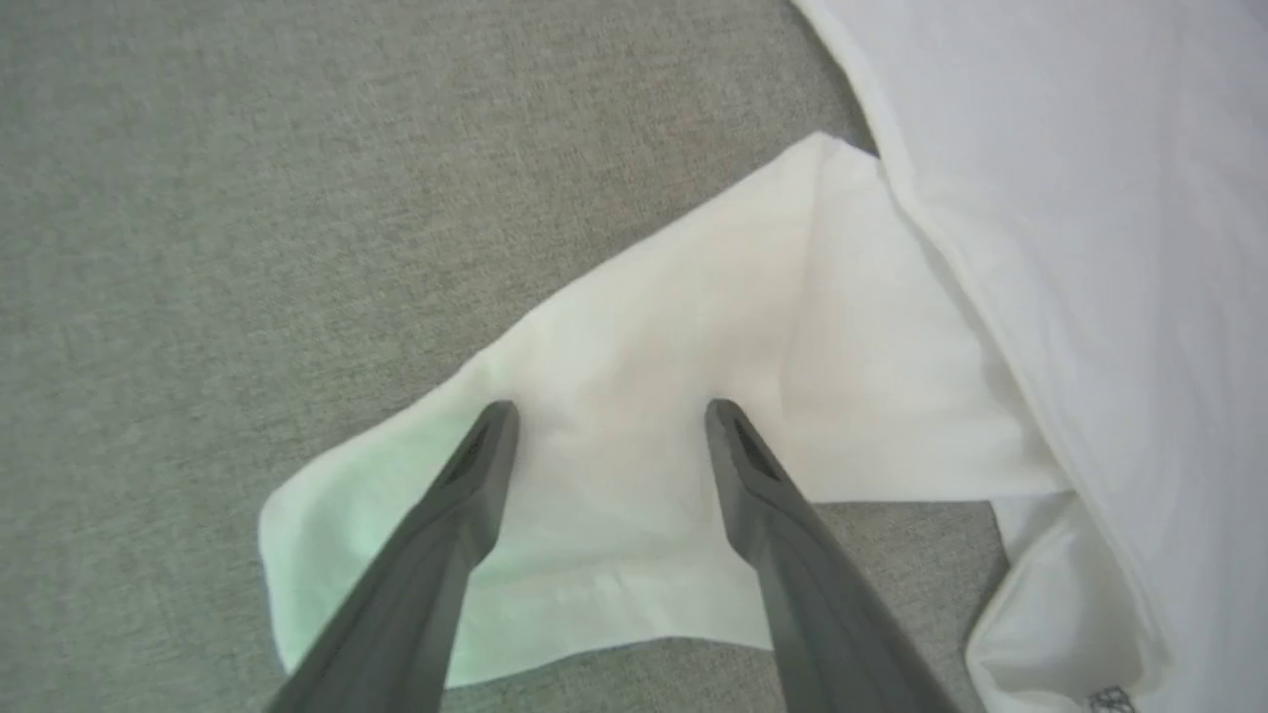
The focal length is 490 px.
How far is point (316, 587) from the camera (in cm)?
10.1
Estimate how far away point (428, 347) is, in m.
0.112
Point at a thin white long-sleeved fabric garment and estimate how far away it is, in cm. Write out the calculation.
Pixel: (786, 308)
Opposite edges: (537, 309), (710, 638)
Span in pixels = sqrt((710 - 537)**2 + (638 - 309)**2) = 372 px
True span ~ 8.5 cm
Depth = focal length * true span / span in pixels = 490 * 8.5 / 372 = 11.2 cm
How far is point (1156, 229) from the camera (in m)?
0.138
